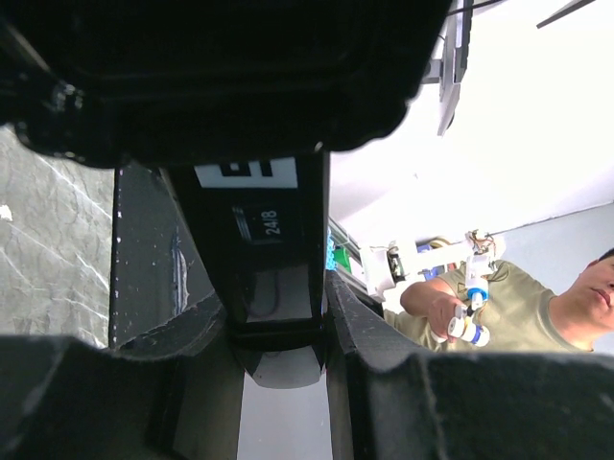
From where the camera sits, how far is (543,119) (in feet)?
3.809

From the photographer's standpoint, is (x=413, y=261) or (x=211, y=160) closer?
(x=211, y=160)

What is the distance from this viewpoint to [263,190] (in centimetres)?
6.8

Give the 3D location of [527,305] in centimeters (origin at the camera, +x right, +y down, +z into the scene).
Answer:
(54.1, 17.8, 90.9)

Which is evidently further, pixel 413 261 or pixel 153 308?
pixel 413 261

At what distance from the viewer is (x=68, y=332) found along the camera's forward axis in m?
0.222

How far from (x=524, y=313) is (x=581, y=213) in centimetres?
147.5

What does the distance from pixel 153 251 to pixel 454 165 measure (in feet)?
4.229

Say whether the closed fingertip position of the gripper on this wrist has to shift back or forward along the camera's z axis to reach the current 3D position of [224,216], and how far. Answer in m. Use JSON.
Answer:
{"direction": "back", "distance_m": 0.076}

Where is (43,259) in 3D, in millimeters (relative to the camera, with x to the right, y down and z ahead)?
(-156, 16, 221)

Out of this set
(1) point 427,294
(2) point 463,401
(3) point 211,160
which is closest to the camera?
(2) point 463,401

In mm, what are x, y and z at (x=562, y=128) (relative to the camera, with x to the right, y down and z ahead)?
(837, -338, 1210)

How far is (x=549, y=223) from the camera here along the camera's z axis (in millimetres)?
2033

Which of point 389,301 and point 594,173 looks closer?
point 389,301

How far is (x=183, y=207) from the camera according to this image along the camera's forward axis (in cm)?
7.0

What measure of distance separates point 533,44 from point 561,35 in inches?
2.36

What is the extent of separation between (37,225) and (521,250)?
227.3cm

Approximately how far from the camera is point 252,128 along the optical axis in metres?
0.051

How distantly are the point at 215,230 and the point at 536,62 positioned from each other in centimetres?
114.6

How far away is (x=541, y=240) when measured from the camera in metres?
2.028

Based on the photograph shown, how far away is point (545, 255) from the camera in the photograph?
1.998m

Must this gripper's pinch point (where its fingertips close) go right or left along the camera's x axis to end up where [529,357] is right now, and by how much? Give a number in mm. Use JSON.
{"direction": "right", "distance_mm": 27}

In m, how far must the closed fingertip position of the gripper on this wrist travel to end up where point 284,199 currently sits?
0.082

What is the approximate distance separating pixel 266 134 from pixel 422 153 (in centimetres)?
132.6

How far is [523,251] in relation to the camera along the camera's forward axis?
2.044m

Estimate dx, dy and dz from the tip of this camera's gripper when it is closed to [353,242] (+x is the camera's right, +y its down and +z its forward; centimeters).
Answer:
(13.0, 1.0, 83.1)

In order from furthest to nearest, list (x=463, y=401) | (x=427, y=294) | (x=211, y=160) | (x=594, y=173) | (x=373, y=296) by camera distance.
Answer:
(x=594, y=173), (x=373, y=296), (x=427, y=294), (x=211, y=160), (x=463, y=401)
